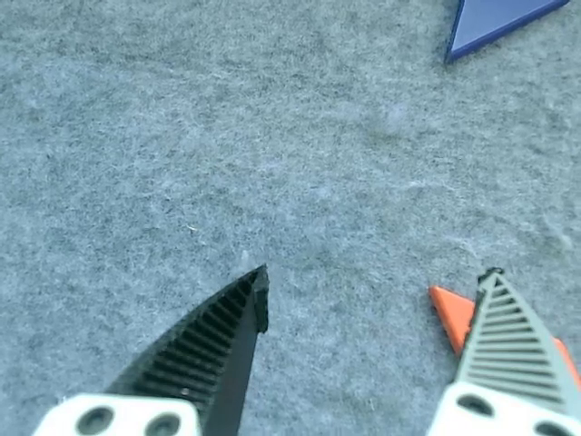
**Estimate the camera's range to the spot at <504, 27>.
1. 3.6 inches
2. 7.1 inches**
2

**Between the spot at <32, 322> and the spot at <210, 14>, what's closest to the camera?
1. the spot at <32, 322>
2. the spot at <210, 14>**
1

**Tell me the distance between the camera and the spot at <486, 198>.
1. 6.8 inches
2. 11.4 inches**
1

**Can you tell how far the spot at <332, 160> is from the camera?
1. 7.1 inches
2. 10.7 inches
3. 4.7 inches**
1

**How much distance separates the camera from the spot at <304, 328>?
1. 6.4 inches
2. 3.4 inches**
1

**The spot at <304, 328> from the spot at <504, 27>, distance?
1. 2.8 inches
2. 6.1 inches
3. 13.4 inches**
2

